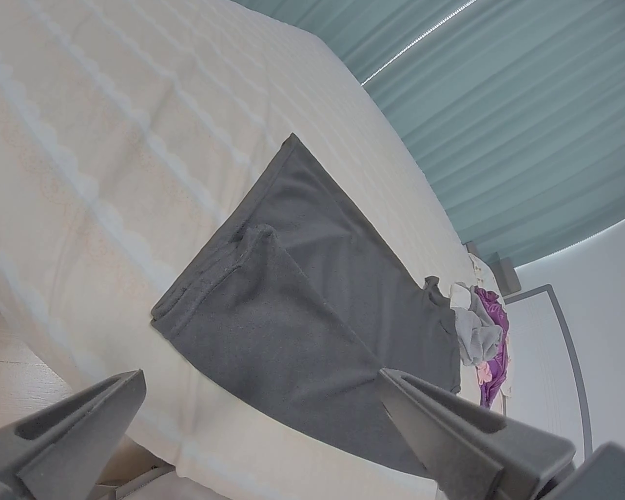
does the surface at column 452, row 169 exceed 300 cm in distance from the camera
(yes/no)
no
